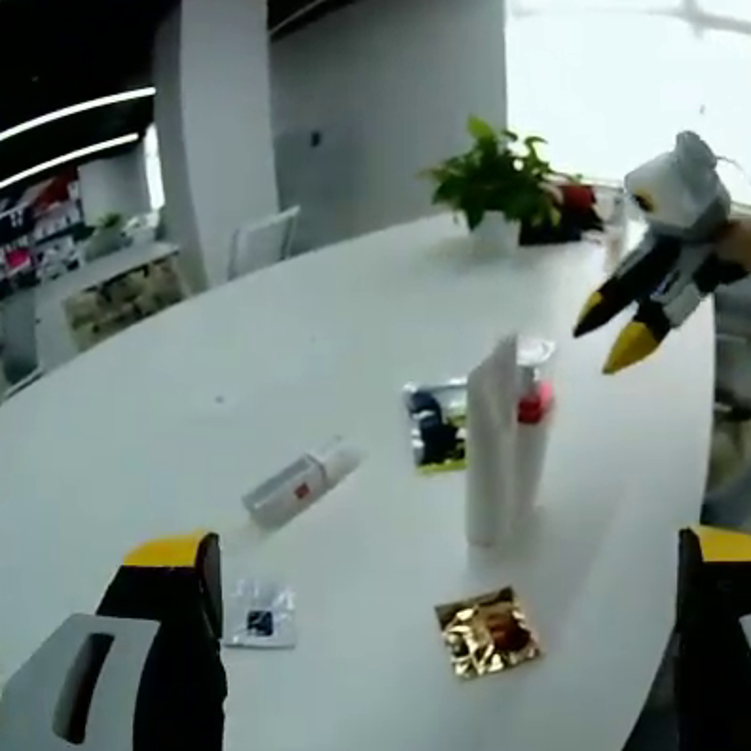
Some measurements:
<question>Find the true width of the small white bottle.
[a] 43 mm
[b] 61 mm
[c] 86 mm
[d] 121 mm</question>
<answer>a</answer>
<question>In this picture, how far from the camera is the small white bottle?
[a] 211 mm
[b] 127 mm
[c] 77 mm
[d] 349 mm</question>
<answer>d</answer>
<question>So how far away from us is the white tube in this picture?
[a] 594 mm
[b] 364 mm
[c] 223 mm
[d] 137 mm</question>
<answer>c</answer>
